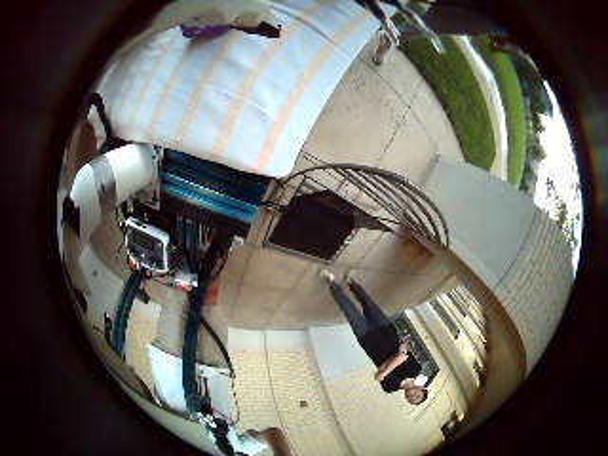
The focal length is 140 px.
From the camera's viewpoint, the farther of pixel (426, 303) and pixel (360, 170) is pixel (426, 303).
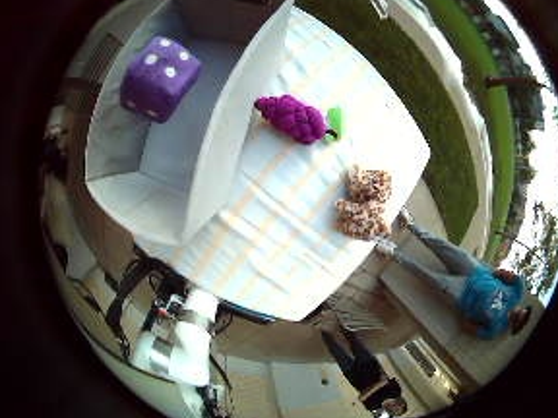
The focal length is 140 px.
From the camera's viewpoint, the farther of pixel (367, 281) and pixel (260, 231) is pixel (367, 281).
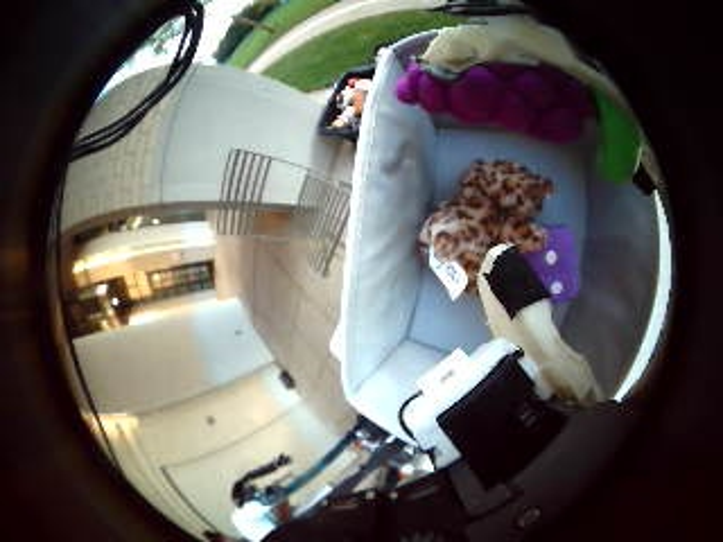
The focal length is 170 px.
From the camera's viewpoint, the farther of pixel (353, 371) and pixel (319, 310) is pixel (319, 310).
